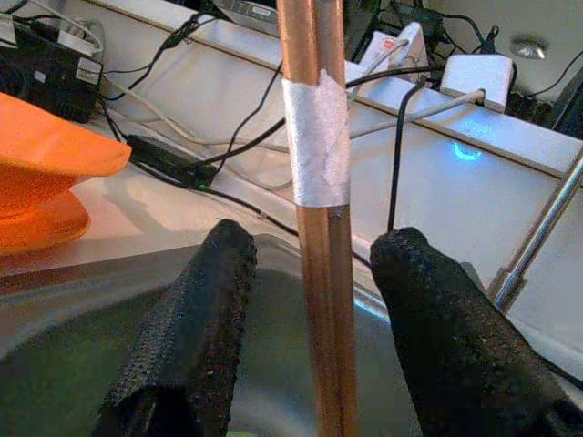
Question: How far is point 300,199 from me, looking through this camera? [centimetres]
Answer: 8.0 cm

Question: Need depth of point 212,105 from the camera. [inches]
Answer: 22.1 in

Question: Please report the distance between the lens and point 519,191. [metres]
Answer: 0.402 m

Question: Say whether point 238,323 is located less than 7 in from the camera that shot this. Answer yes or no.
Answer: yes

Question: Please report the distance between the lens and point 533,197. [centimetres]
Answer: 39.7 cm

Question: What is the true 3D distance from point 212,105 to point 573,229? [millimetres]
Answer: 490 mm

